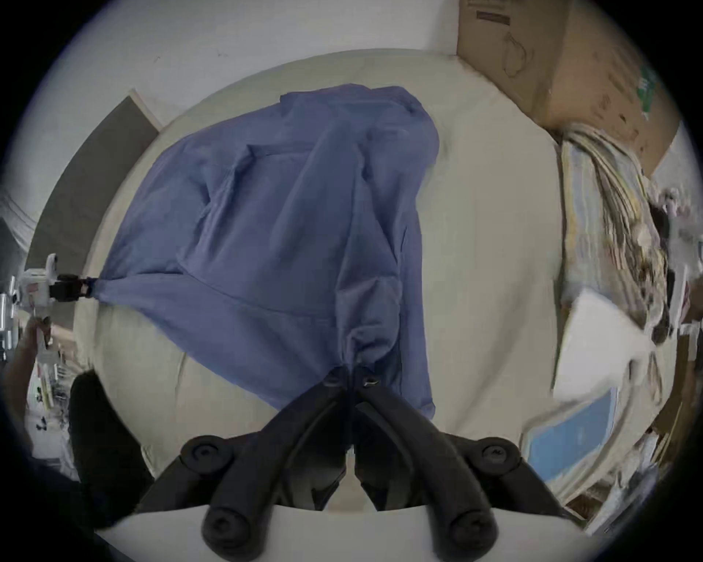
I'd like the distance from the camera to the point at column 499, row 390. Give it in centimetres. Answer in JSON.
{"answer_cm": 10.9}

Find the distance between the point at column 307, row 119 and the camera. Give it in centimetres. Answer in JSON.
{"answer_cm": 17.7}

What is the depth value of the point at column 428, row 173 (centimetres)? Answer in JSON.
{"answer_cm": 17.0}

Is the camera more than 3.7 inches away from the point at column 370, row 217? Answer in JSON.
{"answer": true}

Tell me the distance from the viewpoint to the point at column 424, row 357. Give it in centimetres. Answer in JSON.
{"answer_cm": 12.6}

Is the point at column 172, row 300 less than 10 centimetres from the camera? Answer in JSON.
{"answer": false}

